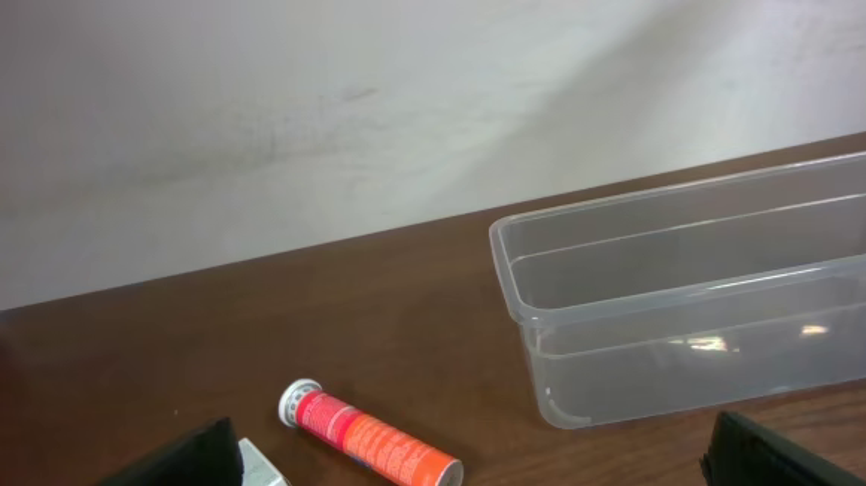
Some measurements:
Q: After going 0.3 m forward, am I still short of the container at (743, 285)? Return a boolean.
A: False
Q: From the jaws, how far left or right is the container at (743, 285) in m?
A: Right by 0.136 m
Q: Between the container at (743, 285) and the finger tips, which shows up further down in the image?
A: The finger tips
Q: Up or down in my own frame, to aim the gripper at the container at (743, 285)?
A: Down
